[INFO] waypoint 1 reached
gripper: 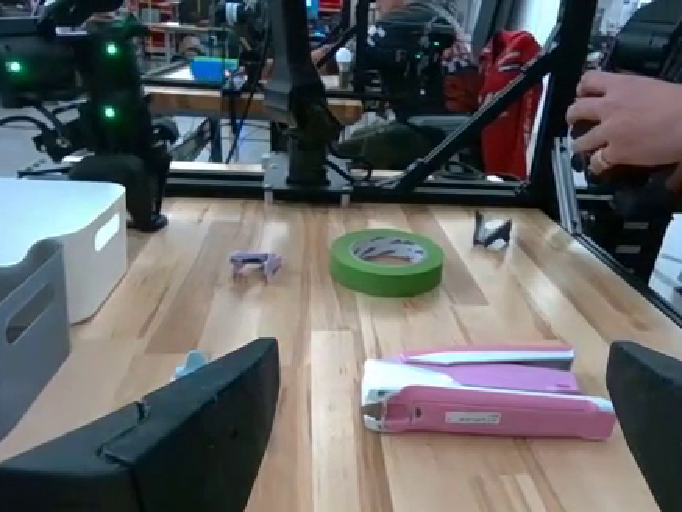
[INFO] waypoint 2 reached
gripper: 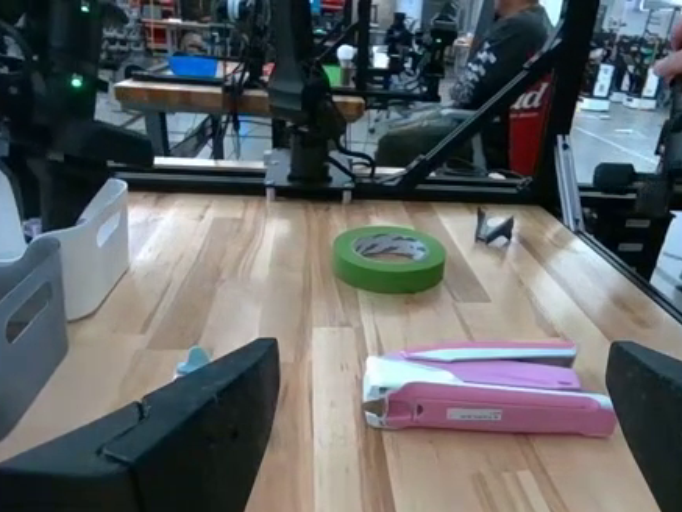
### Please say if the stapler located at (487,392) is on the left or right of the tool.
Right, as far as I can tell.

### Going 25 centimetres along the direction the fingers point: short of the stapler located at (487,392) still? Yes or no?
no

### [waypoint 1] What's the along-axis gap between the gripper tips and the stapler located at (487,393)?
19.2 centimetres from the fingertips.

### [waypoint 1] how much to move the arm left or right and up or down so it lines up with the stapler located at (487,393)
Slide 4.4 centimetres right and 12.5 centimetres down.

